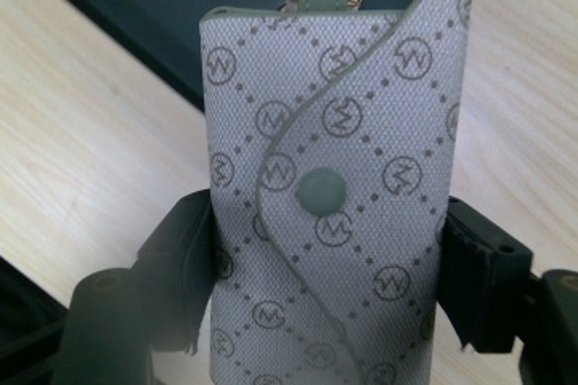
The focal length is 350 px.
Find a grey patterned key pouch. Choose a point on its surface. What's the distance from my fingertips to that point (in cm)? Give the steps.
Where the fingertips would meet: at (312, 212), depth ~ 11.2 cm
Grey patterned key pouch: at (334, 84), depth ~ 6.9 cm
Forward = object depth - fingertip depth = 6.9 - 11.2 = -4.3 cm
Right of the fingertips ~ 0.1 cm
Down from the fingertips ~ -2.8 cm
Total distance = sqrt(forward**2 + right**2 + down**2) = sqrt((-4.3)**2 + 0.1**2 + (-2.8)**2) = 5.1 cm
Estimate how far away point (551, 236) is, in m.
0.204
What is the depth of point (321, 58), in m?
0.070
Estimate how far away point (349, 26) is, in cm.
6.8
